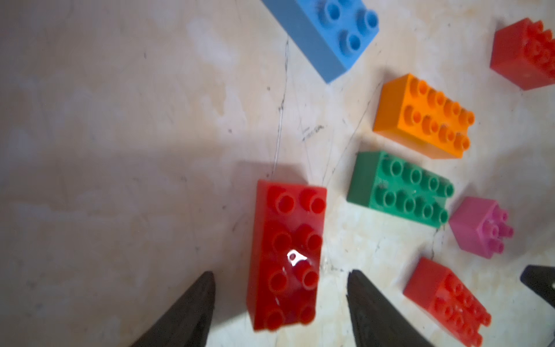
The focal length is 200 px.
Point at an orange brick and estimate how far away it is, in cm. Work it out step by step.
Pixel: (425, 121)
Opposite edges: (380, 97), (468, 138)
Size in pixels = sqrt((468 - 380)^2 + (138 - 97)^2) = 97 px
Real size ≈ 6.2 cm
Distance from the camera = focal length * real size / size in pixels = 200 * 6.2 / 97 = 12.8 cm
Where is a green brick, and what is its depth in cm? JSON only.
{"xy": [394, 187], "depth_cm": 11.1}
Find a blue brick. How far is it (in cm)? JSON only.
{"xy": [332, 28], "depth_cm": 9.4}
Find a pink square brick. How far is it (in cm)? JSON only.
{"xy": [480, 229], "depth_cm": 14.5}
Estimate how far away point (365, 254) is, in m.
0.131
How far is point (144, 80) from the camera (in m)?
0.084
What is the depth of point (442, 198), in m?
0.127
